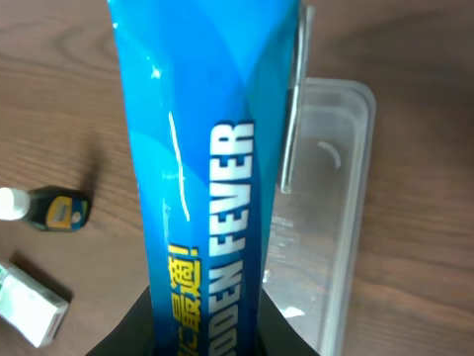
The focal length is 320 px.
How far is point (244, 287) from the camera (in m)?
0.06
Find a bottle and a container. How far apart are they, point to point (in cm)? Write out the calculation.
Bottle: at (51, 207), depth ≈ 34.4 cm
Container: at (317, 213), depth ≈ 30.8 cm
Offset across the image ≈ 27.3 cm
Depth offset = 34.4 − 30.8 = 3.6 cm
Total distance = √(offset across the image² + depth offset²) = √(27.3² + 3.6²) = 27.5 cm
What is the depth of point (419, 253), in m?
0.28
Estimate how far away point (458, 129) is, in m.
0.28
